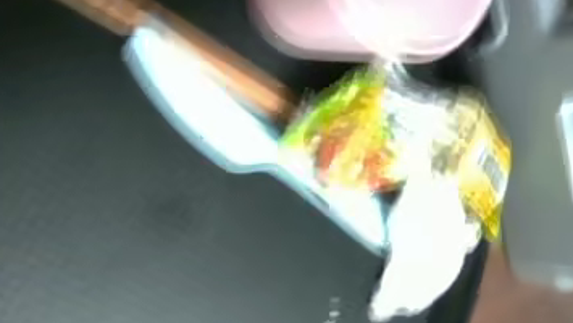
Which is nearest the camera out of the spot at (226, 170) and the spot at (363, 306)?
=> spot at (226, 170)
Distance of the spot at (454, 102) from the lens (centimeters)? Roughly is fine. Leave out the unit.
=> 26
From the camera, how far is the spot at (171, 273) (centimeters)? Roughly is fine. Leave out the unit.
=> 23
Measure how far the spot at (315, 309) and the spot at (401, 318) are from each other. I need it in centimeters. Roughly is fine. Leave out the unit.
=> 6
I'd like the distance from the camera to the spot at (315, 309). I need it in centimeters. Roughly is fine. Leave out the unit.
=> 27
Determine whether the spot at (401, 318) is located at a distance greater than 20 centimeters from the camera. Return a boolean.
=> true
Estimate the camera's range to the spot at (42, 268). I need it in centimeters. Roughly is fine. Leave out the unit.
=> 21
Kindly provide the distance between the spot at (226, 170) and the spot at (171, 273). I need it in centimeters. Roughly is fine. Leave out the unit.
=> 5
